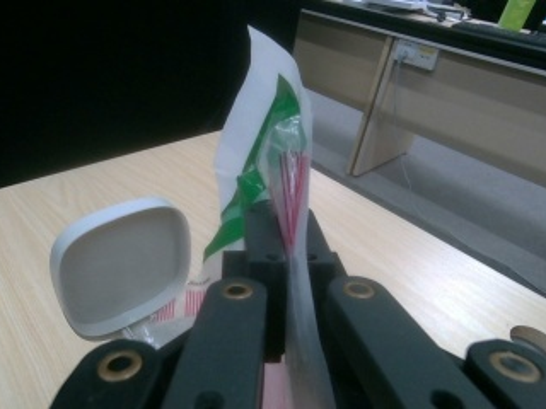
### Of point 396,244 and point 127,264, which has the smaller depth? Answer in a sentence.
Pretty sure it's point 127,264.

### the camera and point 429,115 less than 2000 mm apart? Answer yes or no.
Yes.

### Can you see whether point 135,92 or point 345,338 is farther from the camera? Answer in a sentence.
It would be point 135,92.

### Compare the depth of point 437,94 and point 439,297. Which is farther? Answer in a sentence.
It would be point 437,94.

